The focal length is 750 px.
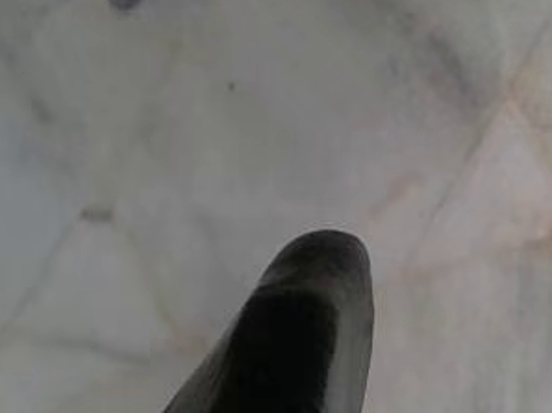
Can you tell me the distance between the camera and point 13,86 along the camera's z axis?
86.4 cm

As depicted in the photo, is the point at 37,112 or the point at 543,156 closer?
the point at 543,156

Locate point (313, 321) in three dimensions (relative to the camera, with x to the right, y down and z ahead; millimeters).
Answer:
(4, 11, 69)

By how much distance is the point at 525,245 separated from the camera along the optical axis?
652 mm

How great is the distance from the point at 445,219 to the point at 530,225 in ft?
0.256

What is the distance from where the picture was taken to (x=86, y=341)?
75.0 cm

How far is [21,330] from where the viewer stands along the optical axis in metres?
0.774

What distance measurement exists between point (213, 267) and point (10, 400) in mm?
236

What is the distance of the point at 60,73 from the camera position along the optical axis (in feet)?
2.789

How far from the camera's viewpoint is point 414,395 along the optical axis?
0.651 meters

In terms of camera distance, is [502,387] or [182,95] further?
[182,95]

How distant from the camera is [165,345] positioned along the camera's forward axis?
28.54 inches

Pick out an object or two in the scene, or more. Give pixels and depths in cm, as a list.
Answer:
- floor tiles (37, 145): 83.3 cm

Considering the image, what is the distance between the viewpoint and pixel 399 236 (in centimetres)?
68.7

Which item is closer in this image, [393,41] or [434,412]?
[434,412]

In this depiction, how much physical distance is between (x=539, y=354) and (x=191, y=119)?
0.412 metres

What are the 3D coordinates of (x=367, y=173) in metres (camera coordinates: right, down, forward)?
(0.088, -0.032, 0.709)

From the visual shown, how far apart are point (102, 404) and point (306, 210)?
0.868ft
